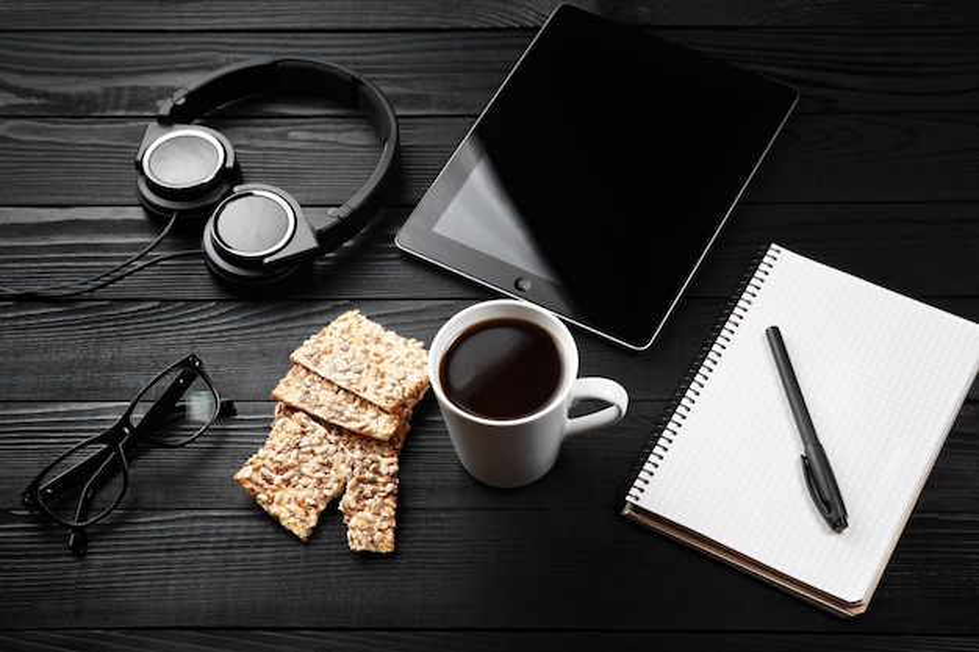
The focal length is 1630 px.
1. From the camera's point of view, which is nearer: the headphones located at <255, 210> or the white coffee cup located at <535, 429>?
the white coffee cup
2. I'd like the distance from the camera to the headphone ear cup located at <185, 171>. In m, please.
1.149 meters
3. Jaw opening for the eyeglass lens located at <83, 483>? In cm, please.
5.9 centimeters
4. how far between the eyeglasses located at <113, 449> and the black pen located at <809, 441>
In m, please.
0.446 meters
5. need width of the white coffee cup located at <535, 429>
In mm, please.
103 millimeters
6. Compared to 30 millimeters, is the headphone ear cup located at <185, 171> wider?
yep
